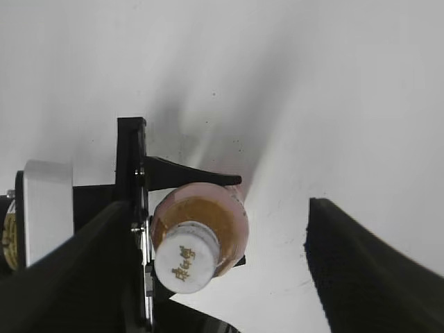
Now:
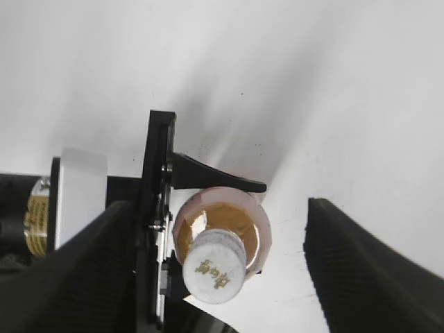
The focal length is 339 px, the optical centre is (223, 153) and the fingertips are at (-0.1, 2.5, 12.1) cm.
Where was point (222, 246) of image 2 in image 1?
[192, 236]
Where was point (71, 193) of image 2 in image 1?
[37, 206]
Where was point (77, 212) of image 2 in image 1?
[45, 224]
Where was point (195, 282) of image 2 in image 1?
[165, 273]
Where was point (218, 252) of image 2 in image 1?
[187, 242]
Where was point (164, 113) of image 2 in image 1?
[132, 119]
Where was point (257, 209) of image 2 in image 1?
[230, 199]
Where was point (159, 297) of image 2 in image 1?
[147, 300]
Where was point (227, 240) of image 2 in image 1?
[197, 230]
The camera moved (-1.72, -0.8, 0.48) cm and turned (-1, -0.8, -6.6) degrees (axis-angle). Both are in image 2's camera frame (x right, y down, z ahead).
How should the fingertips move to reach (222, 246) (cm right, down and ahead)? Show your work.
Same point in image 1: (192, 236)
Lens distortion: small
Without the rotation = (192, 236) rotated by (1, 0.8, 6.6) degrees = (188, 226)
Shift in x = 188 - 222 = -34 px
Pixels from centre = 188 - 223 = -35 px
Depth = (focal length * move right - pixels from centre * move ahead) / shift = (339 * (-1.72) - (-35) * 0.48) / (-34) = (-583.08 - (-16.8)) / (-34) = -566.28 / (-34) = 16.7 cm
Right of the camera = (x - centre x) * depth / focal length = (222 - 223) * 16.7 / 339 = 0.0 cm
Down from the camera = (y - centre y) * depth / focal length = (246 - 153) * 16.7 / 339 = 4.6 cm
From the fingertips = (right, down, depth) - fingertips = (0.0, 4.6, 16.7) - (-0.1, 2.5, 12.1) = (0.1, 2.1, 4.6) cm
Between the fingers? no
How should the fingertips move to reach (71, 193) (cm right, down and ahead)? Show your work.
Same point in image 1: (37, 206)
Lens distortion: small
Without the rotation = (37, 206) rotated by (1, 0.8, 6.6) degrees = (39, 178)
Shift in x = 39 - 71 = -32 px
Pixels from centre = 39 - 223 = -184 px
Depth = (focal length * move right - pixels from centre * move ahead) / shift = (339 * (-1.72) - (-184) * 0.48) / (-32) = (-583.08 - (-88.32)) / (-32) = -494.76 / (-32) = 15.5 cm
Right of the camera = (x - centre x) * depth / focal length = (71 - 223) * 15.5 / 339 = -6.9 cm
Down from the camera = (y - centre y) * depth / focal length = (193 - 153) * 15.5 / 339 = 1.8 cm
From the fingertips = (right, down, depth) - fingertips = (-6.9, 1.8, 15.5) - (-0.1, 2.5, 12.1) = (-6.8, -0.7, 3.4) cm
Between the fingers? no
